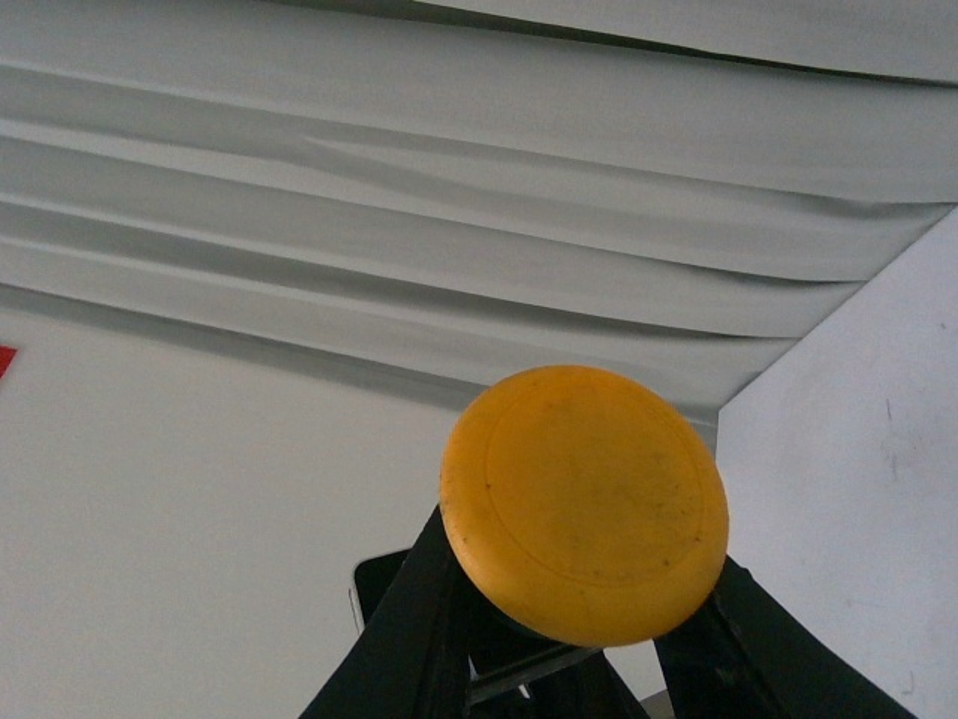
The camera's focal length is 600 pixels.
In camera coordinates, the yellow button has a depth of 0.071 m.
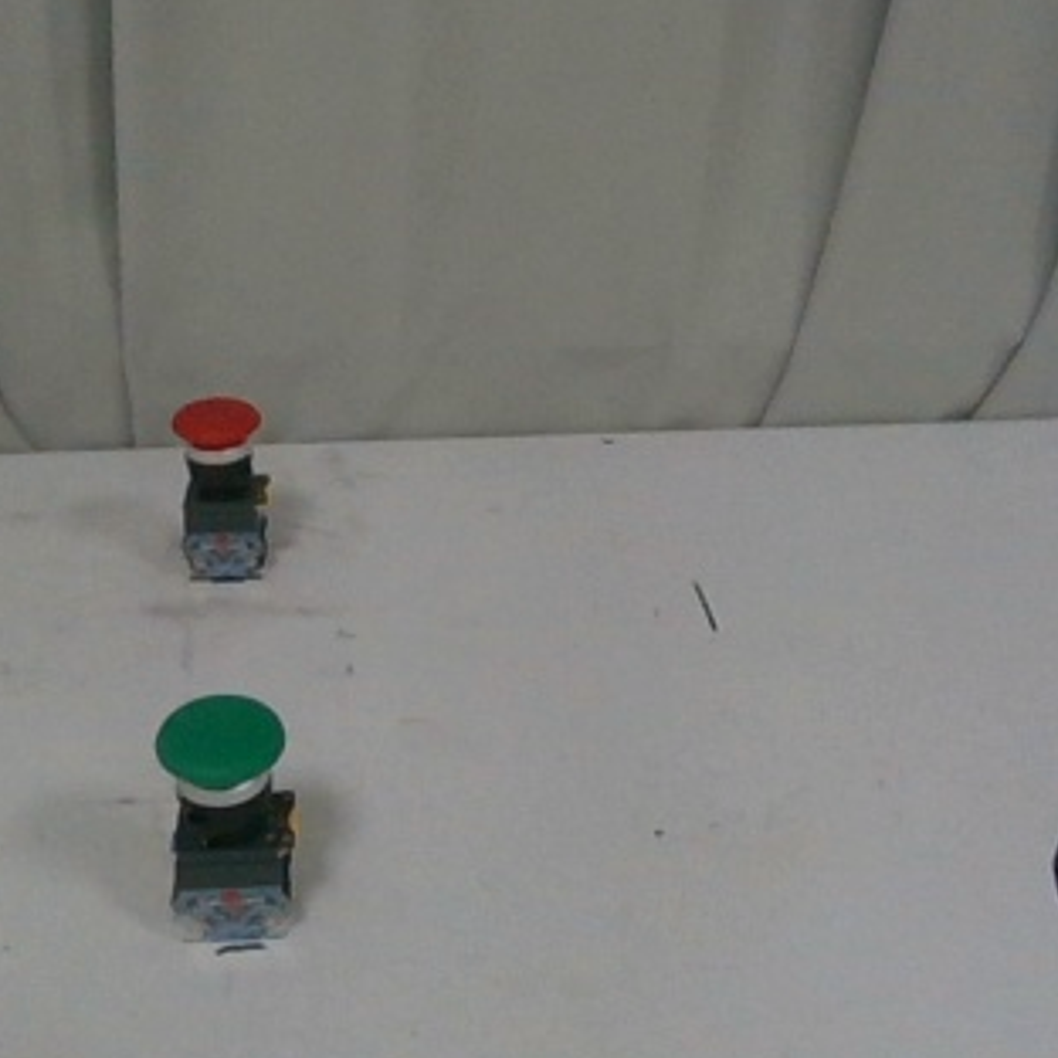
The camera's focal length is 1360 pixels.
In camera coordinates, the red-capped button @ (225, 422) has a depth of 0.583 m.
